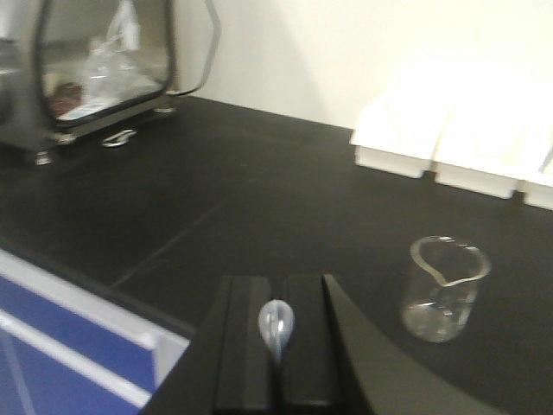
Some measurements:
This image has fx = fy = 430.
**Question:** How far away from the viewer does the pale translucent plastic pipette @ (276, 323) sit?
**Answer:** 9.8 cm

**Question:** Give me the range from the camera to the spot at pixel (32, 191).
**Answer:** 72.9 cm

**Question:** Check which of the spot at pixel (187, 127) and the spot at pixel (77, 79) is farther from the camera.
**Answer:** the spot at pixel (187, 127)

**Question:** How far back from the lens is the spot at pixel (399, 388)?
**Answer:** 7.0 cm

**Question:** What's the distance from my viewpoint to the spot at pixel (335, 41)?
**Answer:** 100.6 cm

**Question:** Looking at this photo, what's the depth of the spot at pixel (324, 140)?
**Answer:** 99.5 cm

